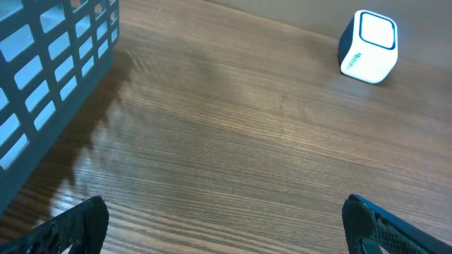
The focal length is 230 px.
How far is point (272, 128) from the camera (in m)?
0.312
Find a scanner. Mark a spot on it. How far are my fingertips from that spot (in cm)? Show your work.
Where the fingertips would meet: pixel (224, 208), depth ≈ 9.5 cm
Scanner: pixel (368, 48), depth ≈ 41.5 cm
Forward = object depth - fingertip depth = 41.5 - 9.5 = 32.0 cm
Right of the fingertips ≈ 26.0 cm
Down from the fingertips ≈ -17.9 cm
Distance = √(forward² + right² + down²) = √(32.0² + 26.0² + (-17.9)²) = 44.9 cm
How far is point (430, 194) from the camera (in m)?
0.295
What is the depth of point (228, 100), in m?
0.330
